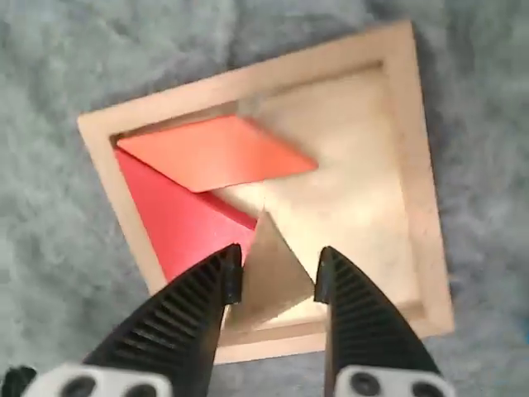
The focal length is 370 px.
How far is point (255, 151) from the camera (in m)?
0.14
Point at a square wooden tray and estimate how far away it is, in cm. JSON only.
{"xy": [417, 149], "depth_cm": 13.1}
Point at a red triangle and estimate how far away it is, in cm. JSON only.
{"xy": [178, 220], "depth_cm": 15.4}
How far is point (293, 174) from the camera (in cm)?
14.8
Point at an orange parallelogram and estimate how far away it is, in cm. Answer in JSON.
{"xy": [216, 152], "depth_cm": 14.2}
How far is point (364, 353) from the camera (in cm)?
8.2
